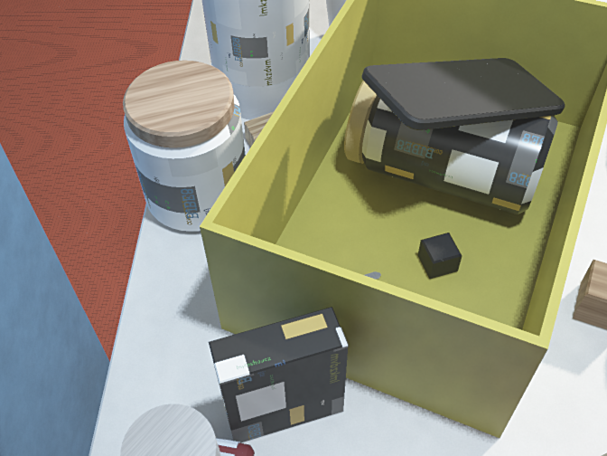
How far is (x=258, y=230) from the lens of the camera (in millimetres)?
502

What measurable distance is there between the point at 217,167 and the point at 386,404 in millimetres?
201

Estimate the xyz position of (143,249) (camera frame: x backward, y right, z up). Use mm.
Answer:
(-554, -125, -17)

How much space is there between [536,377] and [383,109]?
0.216 m

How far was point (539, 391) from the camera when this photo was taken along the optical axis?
47.9 centimetres

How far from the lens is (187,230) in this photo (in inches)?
21.87

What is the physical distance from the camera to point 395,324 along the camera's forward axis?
0.407 metres

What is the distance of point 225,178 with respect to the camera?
0.526m

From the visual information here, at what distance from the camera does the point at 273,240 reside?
0.542 m

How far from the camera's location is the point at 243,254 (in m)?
0.418

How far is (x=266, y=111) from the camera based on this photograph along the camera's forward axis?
2.066 feet

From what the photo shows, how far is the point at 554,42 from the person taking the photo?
57.0 centimetres

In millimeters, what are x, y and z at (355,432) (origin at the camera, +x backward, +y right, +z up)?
(-463, 33, -132)

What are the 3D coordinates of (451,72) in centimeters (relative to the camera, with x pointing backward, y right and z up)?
(-51.7, 10.6, 11.1)

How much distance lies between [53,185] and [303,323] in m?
1.585

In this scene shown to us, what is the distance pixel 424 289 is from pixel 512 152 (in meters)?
0.116

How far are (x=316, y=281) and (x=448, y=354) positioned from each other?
0.085 meters
